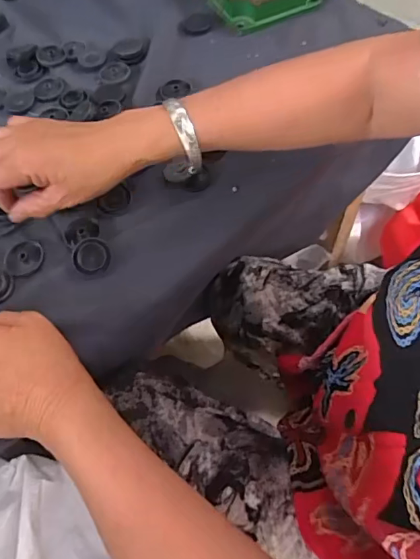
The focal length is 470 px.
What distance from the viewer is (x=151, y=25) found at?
547mm

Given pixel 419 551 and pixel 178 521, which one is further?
pixel 178 521

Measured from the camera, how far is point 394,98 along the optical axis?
0.354 metres

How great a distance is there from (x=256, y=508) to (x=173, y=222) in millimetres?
237

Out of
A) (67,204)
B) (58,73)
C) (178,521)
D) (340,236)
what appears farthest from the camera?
(340,236)

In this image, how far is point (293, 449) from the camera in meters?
0.422

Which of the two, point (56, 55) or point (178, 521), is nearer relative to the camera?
point (178, 521)

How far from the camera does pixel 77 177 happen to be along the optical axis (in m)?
0.352

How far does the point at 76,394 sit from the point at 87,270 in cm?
11.1

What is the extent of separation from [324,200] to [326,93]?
0.637ft

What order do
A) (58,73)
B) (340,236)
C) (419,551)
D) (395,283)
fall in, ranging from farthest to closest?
(340,236) > (58,73) > (395,283) > (419,551)

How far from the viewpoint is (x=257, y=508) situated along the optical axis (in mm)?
379

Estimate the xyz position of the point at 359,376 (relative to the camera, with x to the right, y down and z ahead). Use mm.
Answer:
(117, 75, 391)

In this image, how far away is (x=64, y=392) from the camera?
0.318 meters

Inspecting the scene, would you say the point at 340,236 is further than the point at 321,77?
Yes

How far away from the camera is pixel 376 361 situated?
0.371 meters

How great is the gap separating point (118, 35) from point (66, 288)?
33.5cm

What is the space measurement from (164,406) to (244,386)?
46.1 centimetres

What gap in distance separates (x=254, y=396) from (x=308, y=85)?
58.6cm

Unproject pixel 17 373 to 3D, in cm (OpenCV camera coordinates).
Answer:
(-13.1, 6.2, 32.1)

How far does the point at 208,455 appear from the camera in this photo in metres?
0.380

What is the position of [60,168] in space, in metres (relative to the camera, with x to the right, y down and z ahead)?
(-0.112, -0.084, 0.344)

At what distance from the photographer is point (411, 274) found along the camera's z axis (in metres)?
0.322
